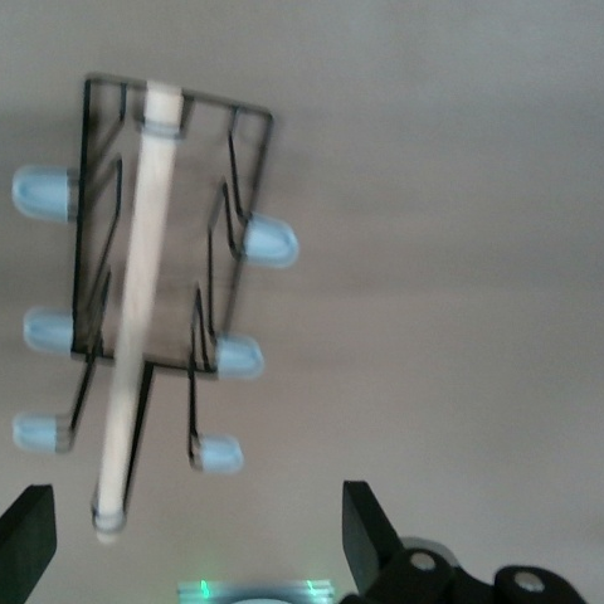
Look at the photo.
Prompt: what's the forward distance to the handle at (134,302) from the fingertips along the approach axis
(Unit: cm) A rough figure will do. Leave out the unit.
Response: 6

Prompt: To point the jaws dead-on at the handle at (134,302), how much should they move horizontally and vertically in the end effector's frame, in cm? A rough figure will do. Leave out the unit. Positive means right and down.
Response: [-3, -6]

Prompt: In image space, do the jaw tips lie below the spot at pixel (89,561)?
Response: no

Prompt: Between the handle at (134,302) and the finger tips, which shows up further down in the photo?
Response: the finger tips

